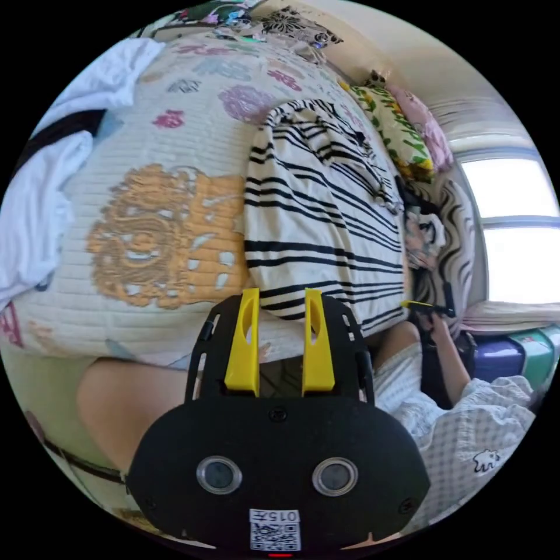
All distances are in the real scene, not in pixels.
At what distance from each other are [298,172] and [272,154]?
5.7cm

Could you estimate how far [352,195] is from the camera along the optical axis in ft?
1.023

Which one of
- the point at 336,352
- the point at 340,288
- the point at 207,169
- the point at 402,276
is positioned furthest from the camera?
the point at 402,276

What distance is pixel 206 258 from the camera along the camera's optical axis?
158 millimetres

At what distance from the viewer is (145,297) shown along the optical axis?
11.7 centimetres

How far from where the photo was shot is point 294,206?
0.205 metres

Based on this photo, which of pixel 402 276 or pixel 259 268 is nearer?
pixel 259 268

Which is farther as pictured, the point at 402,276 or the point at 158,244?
the point at 402,276

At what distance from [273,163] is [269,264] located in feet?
0.439

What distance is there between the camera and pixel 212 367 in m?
0.066

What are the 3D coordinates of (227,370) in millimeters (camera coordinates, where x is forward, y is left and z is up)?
(65, 25, -38)

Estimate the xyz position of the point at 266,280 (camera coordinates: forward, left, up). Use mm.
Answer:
(181, 20, 5)

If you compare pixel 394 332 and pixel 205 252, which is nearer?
pixel 205 252

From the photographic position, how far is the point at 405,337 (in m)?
0.479

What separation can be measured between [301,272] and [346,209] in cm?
19.3

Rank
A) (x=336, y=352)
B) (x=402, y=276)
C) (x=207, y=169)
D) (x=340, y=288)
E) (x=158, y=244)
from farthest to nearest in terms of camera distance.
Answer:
(x=402, y=276), (x=340, y=288), (x=207, y=169), (x=158, y=244), (x=336, y=352)

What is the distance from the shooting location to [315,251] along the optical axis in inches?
9.10

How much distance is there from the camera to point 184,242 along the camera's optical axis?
0.145 m

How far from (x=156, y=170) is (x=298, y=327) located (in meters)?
0.272

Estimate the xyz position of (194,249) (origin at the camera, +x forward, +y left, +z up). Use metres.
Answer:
(0.151, 0.092, 0.036)

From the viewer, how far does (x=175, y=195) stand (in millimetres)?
139

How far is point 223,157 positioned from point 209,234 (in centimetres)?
11.4

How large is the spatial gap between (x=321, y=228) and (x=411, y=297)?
26.12 inches
